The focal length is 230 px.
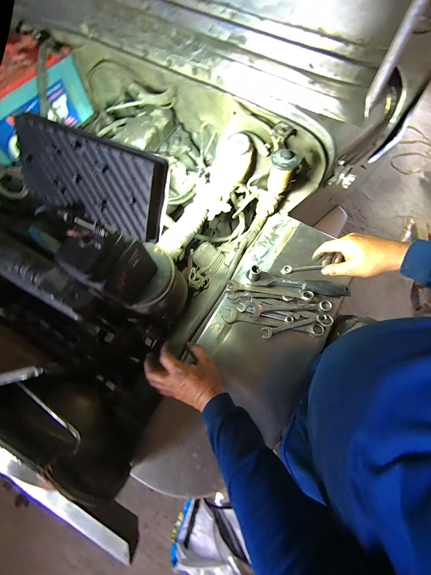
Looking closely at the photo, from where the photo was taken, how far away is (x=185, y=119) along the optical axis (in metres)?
0.810

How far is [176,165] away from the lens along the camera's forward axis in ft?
2.455

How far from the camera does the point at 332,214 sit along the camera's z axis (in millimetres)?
1167

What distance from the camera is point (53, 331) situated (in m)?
0.826

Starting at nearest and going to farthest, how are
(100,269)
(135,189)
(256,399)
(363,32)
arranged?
(135,189) → (100,269) → (363,32) → (256,399)

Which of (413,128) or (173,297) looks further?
(413,128)

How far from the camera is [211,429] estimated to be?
1.245 feet

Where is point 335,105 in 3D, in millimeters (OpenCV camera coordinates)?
(246, -375, 483)

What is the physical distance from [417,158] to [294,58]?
192.6cm

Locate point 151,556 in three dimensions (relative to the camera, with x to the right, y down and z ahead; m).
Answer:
(-0.271, 1.130, 0.987)

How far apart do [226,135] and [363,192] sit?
1.434 metres

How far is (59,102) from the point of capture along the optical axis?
0.735 m

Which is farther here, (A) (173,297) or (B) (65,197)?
(A) (173,297)

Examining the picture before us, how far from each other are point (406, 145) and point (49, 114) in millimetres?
2310

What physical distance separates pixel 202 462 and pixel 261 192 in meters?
0.626

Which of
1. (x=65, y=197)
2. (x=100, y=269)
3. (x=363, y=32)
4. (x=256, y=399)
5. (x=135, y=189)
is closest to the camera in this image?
(x=135, y=189)

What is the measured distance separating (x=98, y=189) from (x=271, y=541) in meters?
0.455

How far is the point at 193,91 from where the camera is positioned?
716mm

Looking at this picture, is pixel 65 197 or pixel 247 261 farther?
pixel 247 261

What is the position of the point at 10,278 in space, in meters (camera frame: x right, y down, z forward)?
(-0.409, -0.018, 0.468)

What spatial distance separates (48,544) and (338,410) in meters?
1.457

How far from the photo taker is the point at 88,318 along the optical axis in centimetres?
45.2

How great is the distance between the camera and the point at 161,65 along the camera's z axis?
23.99 inches
